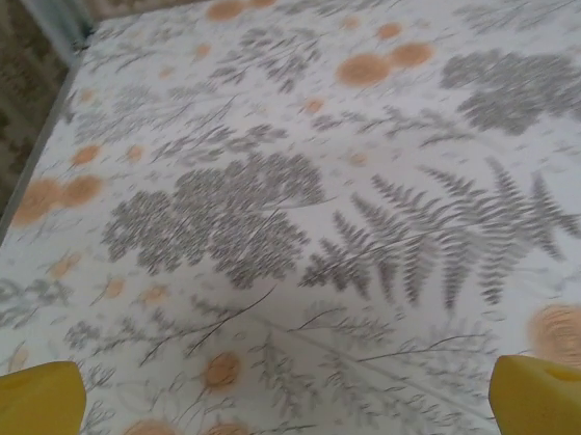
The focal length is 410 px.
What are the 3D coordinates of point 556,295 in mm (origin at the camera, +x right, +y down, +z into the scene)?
(137, 40, 209)

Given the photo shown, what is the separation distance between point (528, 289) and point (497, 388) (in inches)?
5.67

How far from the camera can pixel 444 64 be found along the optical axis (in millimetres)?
320

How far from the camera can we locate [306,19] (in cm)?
38.8

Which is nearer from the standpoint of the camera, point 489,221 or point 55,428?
point 55,428

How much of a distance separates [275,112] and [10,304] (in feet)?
0.764

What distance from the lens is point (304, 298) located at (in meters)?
0.230

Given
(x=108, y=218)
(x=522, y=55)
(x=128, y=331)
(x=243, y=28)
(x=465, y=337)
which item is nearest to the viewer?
(x=465, y=337)

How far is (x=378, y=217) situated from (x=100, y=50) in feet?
1.159

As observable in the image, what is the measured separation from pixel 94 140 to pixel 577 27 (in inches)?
15.59

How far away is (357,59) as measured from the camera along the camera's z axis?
34.2 centimetres

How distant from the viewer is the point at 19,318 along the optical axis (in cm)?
25.4

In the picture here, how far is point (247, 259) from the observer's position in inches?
9.88

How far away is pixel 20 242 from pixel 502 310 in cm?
32.1

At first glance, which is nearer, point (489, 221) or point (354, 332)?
point (354, 332)

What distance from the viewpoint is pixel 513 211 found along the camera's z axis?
24.0 cm

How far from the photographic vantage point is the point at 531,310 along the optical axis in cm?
20.7

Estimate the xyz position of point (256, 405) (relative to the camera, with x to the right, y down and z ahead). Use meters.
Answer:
(-0.017, 0.096, 0.202)

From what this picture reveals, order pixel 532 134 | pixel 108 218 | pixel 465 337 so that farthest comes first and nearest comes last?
pixel 108 218
pixel 532 134
pixel 465 337

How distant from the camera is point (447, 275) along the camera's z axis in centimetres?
22.5

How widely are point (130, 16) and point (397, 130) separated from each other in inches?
13.60

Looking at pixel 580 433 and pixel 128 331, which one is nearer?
pixel 580 433

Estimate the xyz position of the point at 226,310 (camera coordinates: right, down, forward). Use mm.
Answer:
(-38, 55, 234)
